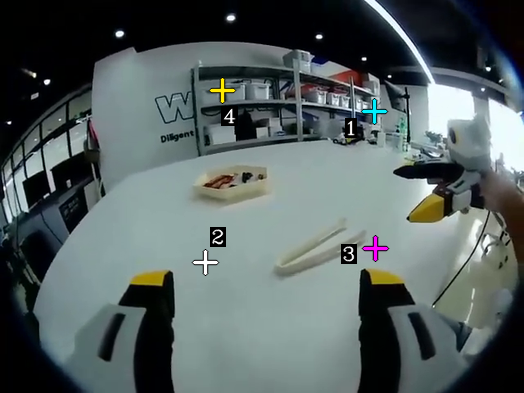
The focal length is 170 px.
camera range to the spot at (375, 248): 0.20 m
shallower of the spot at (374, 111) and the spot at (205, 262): the spot at (205, 262)
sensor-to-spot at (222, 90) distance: 1.87 m
